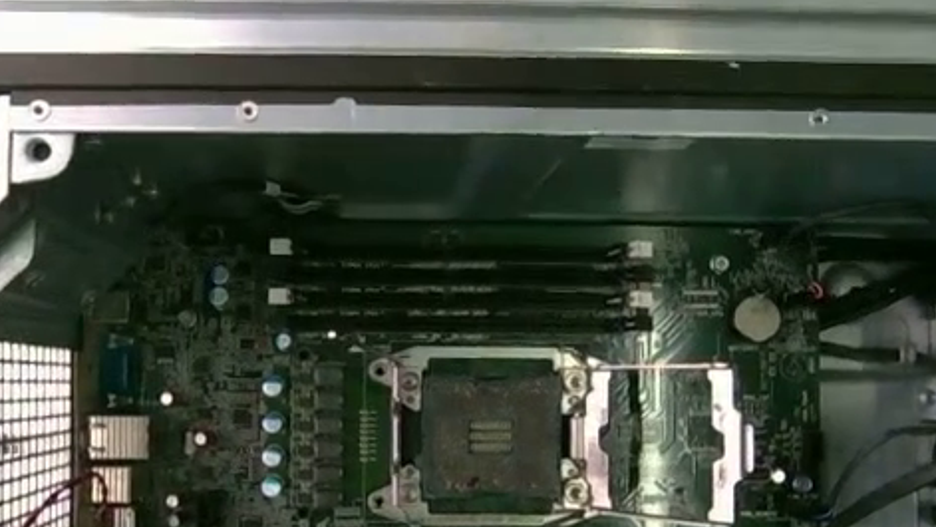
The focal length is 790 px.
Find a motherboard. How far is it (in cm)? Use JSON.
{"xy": [587, 398], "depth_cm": 32.9}
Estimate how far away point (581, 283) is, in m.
0.34
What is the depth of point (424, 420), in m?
0.33
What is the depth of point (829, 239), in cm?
35.1
